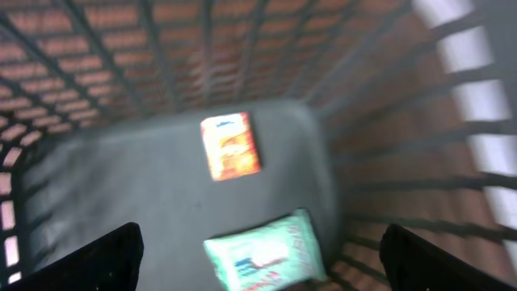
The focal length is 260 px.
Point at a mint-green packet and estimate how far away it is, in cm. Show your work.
Location: (266, 258)
Edge pixels: (217, 275), (316, 242)
Apparent size = √((316 - 217)² + (275 - 242)²) = 104 px
True size ≈ 12.5 cm
Distance = focal length × true size / apparent size = 260 × 12.5 / 104 = 31.2 cm
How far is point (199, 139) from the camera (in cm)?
34.0
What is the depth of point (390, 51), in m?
0.218
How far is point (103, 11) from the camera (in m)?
0.152
